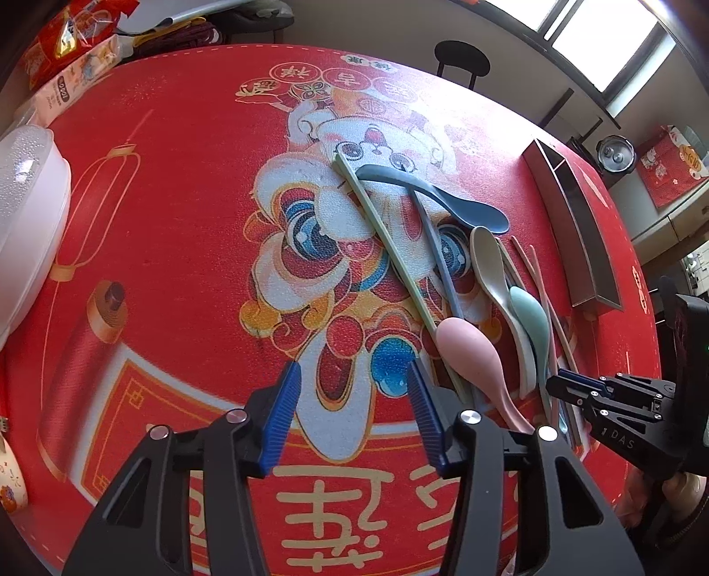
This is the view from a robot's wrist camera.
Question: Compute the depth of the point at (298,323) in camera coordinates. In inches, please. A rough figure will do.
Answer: 7 in

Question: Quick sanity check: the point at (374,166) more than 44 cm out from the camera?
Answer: No

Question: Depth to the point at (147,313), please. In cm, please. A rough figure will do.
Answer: 14 cm

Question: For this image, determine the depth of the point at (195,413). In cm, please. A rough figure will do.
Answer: 13 cm

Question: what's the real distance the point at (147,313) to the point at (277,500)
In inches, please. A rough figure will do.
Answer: 6 in

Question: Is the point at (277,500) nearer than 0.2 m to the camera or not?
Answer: Yes

